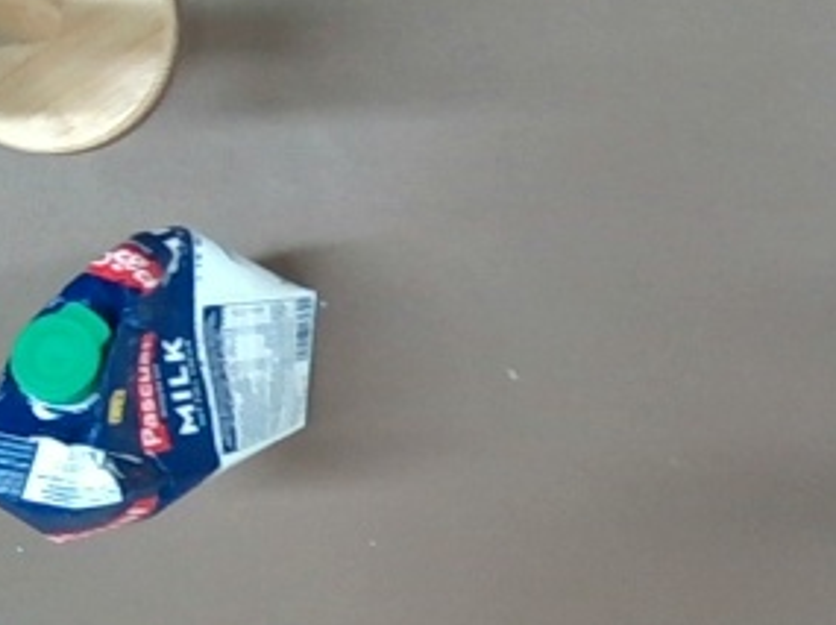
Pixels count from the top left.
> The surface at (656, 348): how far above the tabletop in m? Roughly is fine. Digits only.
0.00
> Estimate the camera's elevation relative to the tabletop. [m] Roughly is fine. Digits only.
0.58
